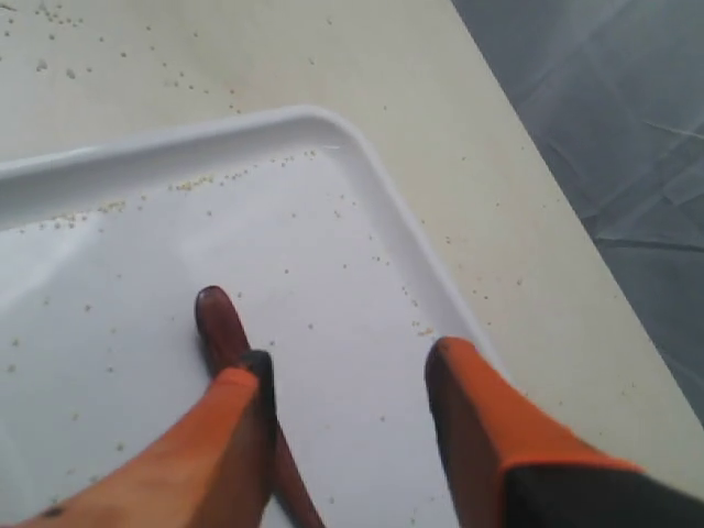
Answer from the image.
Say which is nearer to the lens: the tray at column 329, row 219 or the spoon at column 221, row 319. the spoon
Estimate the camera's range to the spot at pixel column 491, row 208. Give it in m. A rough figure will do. 0.31 meters
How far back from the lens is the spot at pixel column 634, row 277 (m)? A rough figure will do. 0.48 meters
